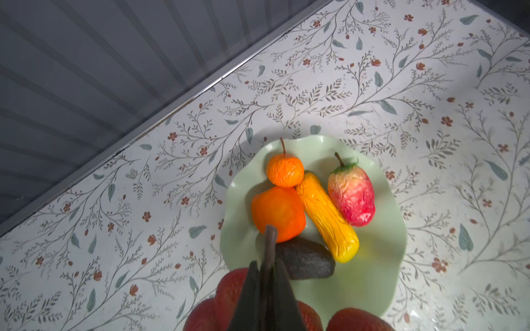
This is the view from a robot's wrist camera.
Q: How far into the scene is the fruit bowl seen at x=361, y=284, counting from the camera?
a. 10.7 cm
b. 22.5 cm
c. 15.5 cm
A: b
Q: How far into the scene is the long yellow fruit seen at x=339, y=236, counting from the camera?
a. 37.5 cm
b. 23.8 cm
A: b
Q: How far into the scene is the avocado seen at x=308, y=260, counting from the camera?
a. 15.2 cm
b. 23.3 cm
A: b
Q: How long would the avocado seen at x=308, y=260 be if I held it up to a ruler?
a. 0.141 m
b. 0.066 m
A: b
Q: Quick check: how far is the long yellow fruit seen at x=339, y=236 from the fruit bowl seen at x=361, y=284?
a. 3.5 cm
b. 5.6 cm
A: b
